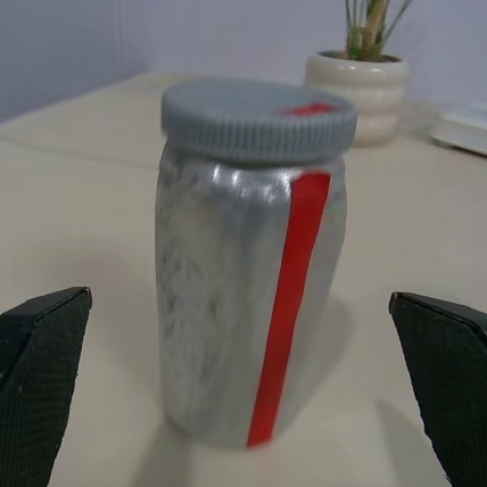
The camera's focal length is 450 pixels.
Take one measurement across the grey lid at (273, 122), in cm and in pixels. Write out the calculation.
Real span ≈ 4.5 cm
Edge pixels: (162, 114), (354, 128)
Apparent span = √((354 - 162)² + (128 - 114)²) = 193 px
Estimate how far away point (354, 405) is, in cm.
14.9
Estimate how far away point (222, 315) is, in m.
0.116
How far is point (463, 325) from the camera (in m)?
0.077
